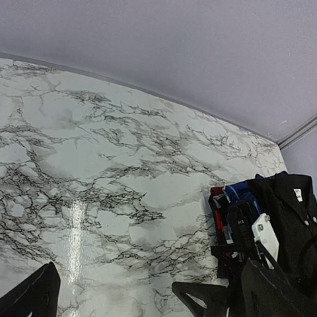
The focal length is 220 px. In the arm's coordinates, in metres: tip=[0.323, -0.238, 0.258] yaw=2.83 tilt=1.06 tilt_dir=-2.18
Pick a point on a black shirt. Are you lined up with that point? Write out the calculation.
Black shirt: at (293, 205)
Spot straight below the gripper: (74, 280)
Offset right in the image ≈ 0.335 m
Offset up in the image ≈ 0.110 m
Image right, in the arm's axes = (cos(yaw), sin(yaw)) = (cos(2.83), sin(2.83)) = (-0.952, 0.307)
Image up, in the arm's axes = (-sin(yaw), cos(yaw)) = (-0.307, -0.952)
Move = offset right · image right + offset up · image up = 0.335 · (-0.952, 0.307) + 0.110 · (-0.307, -0.952) = (-0.353, -0.002) m
New position = tip + move = (0.323, -0.238) + (-0.353, -0.002) = (-0.030, -0.240) m
Distance to move = √((-0.353)² + (-0.002)²) = 0.353 m
Lined up (within 0.02 m)? 0.353 ≥ 0.02, so no
